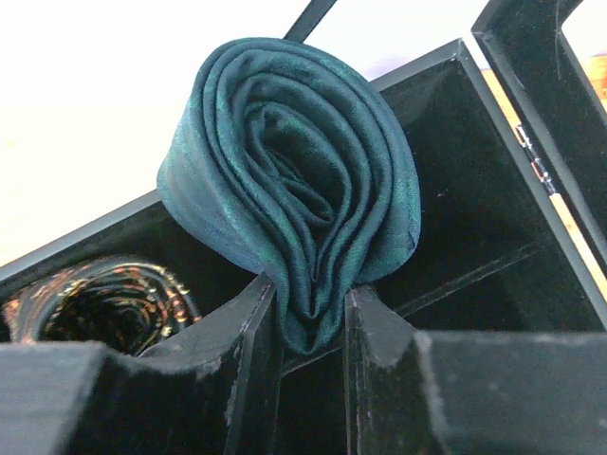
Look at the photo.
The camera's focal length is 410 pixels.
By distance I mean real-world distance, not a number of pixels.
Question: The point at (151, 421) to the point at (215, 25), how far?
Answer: approx 25 cm

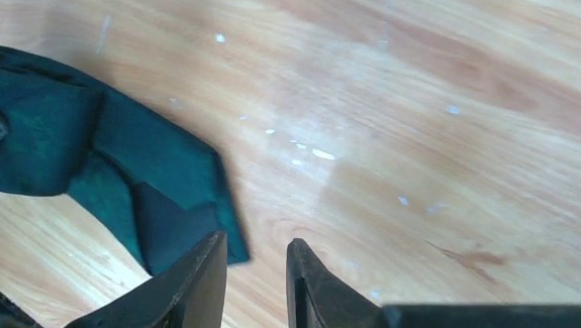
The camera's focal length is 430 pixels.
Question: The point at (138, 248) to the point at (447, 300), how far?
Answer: approx 15 cm

